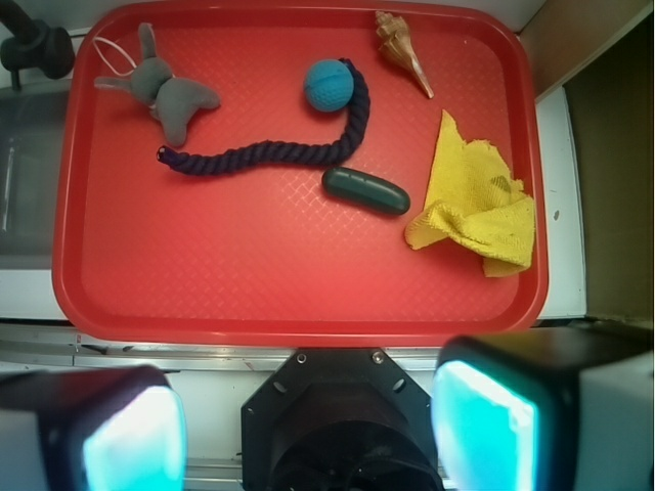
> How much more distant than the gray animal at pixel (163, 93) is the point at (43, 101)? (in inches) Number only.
1.5
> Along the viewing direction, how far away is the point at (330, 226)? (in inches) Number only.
11.1
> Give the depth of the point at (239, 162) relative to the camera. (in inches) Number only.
10.8
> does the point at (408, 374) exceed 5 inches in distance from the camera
yes
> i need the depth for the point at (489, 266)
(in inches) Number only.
10.9
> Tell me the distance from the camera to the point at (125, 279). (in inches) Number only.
10.9
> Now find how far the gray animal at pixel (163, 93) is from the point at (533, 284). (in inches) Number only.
13.3
